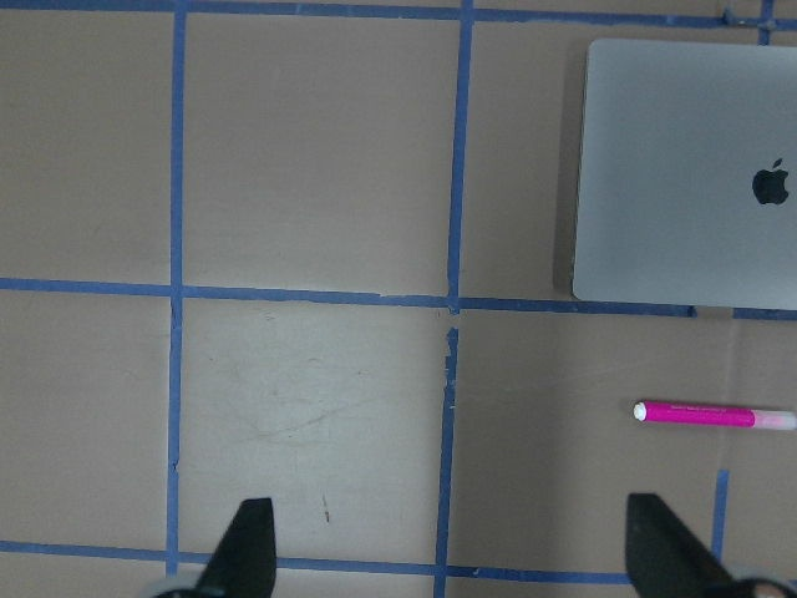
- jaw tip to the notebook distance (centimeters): 40.7
